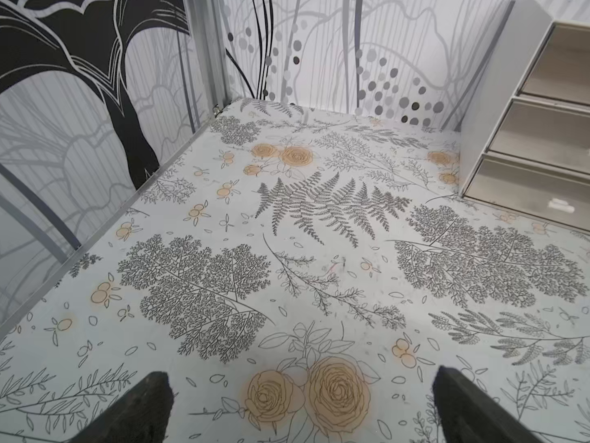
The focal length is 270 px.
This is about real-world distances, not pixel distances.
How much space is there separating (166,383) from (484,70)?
47.2cm

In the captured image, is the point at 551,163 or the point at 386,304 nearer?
the point at 386,304

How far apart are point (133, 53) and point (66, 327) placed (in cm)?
28.9

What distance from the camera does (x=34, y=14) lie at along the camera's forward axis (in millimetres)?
226

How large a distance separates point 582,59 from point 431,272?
177 mm

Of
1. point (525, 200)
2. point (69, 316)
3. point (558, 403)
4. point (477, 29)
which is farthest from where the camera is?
point (477, 29)

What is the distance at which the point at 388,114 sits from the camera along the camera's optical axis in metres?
0.434

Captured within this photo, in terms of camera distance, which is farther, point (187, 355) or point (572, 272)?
point (572, 272)

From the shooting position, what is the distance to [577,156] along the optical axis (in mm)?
224

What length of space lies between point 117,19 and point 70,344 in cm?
30.7

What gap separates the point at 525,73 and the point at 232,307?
0.917 ft

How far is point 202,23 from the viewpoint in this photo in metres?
0.413

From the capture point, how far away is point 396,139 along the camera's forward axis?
0.373 m

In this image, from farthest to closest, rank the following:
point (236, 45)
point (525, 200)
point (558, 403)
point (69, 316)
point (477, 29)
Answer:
point (236, 45)
point (477, 29)
point (525, 200)
point (69, 316)
point (558, 403)

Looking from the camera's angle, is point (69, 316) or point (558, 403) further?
point (69, 316)

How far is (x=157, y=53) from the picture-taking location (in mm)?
361

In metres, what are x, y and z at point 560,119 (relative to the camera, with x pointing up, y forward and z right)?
(0.076, 0.217, 0.212)

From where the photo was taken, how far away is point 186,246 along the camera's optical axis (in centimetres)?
23.7

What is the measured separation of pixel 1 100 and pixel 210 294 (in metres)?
0.214

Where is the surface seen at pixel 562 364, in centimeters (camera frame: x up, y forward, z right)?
(-9.0, 18.0, 18.0)

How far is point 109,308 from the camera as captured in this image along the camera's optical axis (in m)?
0.198

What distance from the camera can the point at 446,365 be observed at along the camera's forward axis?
178 mm

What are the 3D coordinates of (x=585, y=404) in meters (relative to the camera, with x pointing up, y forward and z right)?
(-0.106, 0.165, 0.180)
